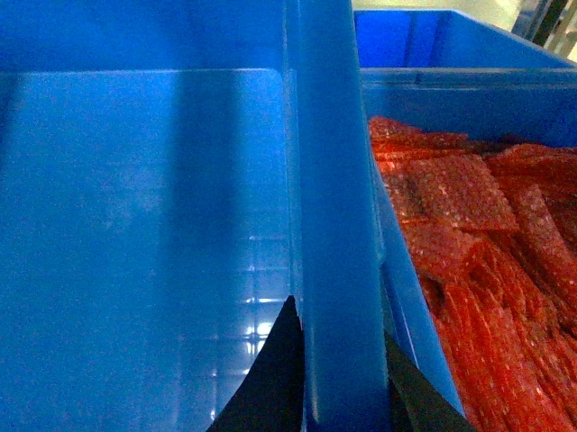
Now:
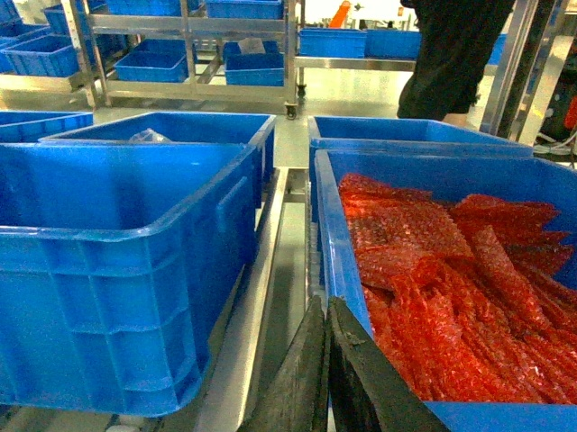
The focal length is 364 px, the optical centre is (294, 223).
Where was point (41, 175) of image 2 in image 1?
out of view
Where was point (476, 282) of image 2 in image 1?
[519, 256]
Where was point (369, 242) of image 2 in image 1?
[404, 213]
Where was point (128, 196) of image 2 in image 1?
hidden
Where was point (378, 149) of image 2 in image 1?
[407, 81]
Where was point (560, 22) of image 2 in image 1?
out of view
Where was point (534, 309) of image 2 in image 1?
out of view
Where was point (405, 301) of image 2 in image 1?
[460, 312]
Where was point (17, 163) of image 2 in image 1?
out of view
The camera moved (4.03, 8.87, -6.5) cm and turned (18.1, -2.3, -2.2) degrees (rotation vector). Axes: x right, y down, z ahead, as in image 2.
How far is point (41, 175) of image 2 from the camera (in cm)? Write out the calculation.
Match in image 1: out of view, so can't triangulate
Depth by eye ≈ 56.2 cm
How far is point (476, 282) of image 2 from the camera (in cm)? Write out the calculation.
Match in image 1: (519, 256)
Lens distortion: small
Corrected for the turn = (519, 256) rotated by (-18.1, 2.3, 2.2) degrees = (557, 393)
Disparity in y = 393 - 282 = 111 px
Pixels from centre = 393 - 223 = 170 px
Depth = (focal length * move down - pixels from centre * move ahead) / disparity = (364 * 8.87 - 170 * (-6.5)) / 111 = (3228.68 - (-1105)) / 111 = 4333.68 / 111 = 39.0 cm
